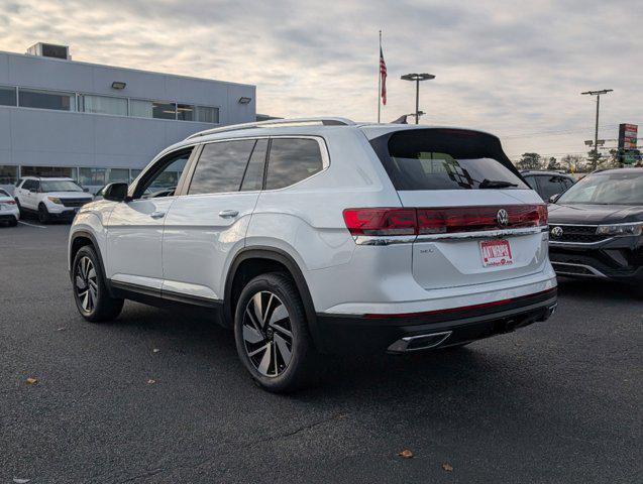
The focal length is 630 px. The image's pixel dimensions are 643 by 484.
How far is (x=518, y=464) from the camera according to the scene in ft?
10.8

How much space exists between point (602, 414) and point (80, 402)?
11.0 feet

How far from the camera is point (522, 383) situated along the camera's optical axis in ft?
15.0

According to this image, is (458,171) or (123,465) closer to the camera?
(123,465)

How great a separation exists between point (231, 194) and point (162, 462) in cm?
207

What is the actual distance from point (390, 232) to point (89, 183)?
94.8ft

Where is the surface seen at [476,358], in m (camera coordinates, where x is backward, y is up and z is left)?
(-5.17, -0.96, -1.28)

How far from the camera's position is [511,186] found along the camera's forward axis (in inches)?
174

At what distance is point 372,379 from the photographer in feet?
15.2

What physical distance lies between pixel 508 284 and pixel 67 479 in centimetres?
282

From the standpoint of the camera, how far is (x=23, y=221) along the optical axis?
77.9 feet

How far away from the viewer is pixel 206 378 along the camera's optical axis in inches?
182

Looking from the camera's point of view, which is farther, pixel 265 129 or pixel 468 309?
pixel 265 129

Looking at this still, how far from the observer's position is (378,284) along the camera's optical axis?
11.8ft

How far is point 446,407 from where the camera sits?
13.4 ft

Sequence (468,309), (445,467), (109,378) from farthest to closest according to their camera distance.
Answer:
1. (109,378)
2. (468,309)
3. (445,467)

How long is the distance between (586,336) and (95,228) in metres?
4.88

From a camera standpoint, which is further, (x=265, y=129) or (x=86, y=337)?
(x=86, y=337)

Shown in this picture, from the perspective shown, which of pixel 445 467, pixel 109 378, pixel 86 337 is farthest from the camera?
pixel 86 337

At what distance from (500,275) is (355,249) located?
1065mm

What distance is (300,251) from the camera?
3.95m

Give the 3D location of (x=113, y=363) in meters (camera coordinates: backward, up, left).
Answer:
(-5.00, -0.97, 1.66)

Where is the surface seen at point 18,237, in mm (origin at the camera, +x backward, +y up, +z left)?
(-16969, 123, 8206)
